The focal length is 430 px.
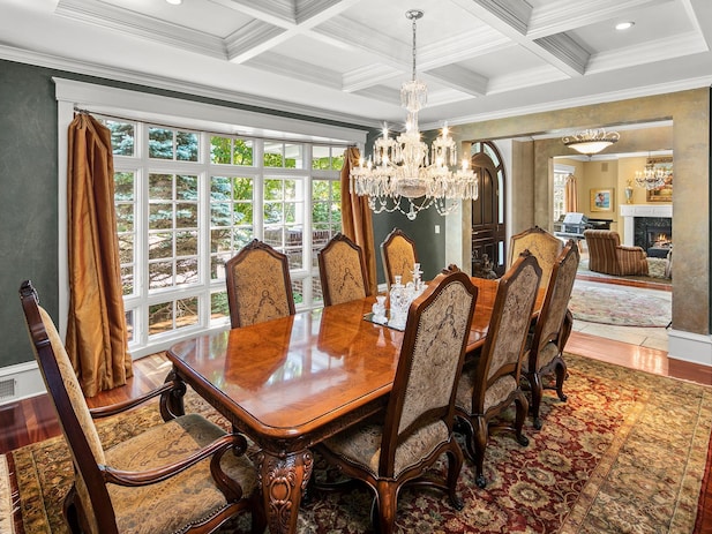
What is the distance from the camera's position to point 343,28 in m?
2.79

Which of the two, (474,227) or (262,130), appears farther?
(474,227)

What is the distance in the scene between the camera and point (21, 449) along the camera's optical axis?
2509mm

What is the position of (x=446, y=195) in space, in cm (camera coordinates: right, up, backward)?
(66, 53, -314)

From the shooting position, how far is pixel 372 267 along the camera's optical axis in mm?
5444

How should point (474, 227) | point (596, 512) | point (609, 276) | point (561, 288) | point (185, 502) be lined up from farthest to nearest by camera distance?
point (609, 276), point (474, 227), point (561, 288), point (596, 512), point (185, 502)

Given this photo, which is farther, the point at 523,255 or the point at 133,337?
the point at 133,337

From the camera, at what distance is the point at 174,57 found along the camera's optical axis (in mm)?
3099

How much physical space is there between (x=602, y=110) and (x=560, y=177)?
30.9ft

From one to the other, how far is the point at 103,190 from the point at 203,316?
1652mm

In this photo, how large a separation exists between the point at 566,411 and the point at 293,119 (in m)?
3.78

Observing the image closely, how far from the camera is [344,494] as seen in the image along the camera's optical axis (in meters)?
2.07

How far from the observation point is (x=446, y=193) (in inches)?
123

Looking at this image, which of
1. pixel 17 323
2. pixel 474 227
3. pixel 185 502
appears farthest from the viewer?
pixel 474 227

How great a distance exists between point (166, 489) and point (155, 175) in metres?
3.30

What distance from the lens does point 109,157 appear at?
339 cm

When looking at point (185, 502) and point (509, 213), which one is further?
point (509, 213)

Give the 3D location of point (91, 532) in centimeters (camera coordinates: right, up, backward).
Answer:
(-81, -81, -132)

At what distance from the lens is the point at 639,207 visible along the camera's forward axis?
11.5 meters

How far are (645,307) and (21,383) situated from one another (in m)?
6.96

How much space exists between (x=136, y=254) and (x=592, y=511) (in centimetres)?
388

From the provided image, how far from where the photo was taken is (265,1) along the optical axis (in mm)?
2388

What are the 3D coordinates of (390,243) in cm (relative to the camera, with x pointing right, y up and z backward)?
(32, 21, -391)
